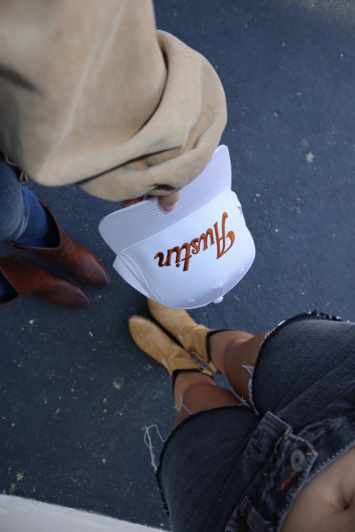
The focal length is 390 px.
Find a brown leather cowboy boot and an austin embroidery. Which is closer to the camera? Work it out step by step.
Brown leather cowboy boot: at (70, 256), depth ≈ 84.6 cm
Austin embroidery: at (197, 246), depth ≈ 64.3 cm
Depths: 64.3 < 84.6
Closer to the camera: austin embroidery
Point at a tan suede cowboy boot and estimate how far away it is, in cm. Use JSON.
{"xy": [162, 348], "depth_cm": 91.3}
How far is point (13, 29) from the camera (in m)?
0.325
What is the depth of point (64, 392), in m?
0.884
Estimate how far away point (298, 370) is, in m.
0.527
